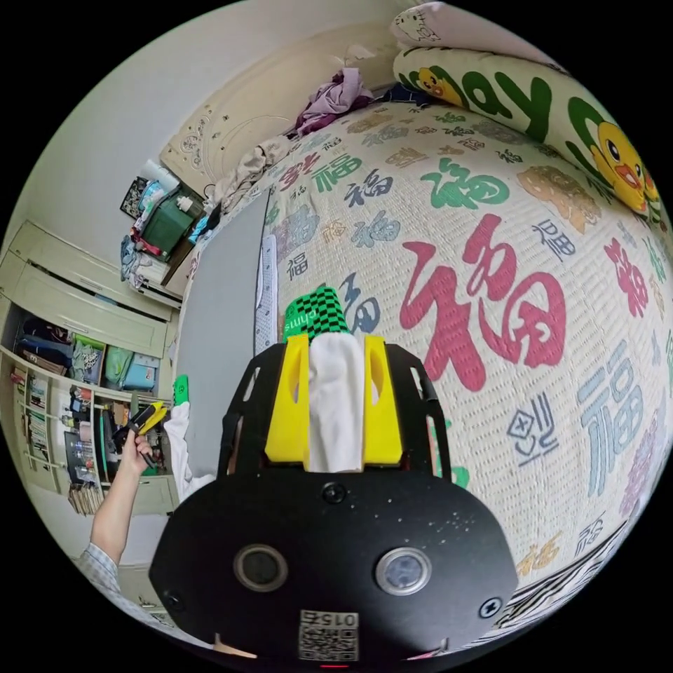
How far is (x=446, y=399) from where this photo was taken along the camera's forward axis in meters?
0.181

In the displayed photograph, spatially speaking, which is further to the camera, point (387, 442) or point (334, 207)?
point (334, 207)

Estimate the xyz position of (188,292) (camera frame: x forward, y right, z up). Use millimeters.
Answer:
(699, -659, 223)

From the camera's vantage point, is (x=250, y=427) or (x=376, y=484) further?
(x=250, y=427)

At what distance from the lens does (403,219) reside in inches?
10.52

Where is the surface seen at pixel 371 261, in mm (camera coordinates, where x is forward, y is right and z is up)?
(275, 46, 122)

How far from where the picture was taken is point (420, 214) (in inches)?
10.01

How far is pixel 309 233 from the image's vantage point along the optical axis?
37.3 cm

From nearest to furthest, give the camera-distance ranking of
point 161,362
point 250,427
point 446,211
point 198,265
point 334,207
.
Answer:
point 250,427 < point 446,211 < point 334,207 < point 198,265 < point 161,362

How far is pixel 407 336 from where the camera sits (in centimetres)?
21.8

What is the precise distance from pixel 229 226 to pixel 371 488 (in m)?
0.920

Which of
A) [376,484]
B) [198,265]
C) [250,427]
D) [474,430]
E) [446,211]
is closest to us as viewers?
[376,484]

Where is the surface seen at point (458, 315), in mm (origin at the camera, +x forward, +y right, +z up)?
(196, 132, 32)

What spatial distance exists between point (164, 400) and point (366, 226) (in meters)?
2.244

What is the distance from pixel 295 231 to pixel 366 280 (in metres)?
0.253

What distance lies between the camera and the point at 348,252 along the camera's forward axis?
0.994ft

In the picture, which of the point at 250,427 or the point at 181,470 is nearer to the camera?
the point at 250,427

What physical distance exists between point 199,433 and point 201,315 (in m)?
0.346

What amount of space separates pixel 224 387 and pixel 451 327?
15.91 inches

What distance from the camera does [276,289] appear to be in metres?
0.367

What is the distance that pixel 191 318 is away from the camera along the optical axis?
0.574 metres

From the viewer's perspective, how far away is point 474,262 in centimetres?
19.8

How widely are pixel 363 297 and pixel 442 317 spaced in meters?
0.108
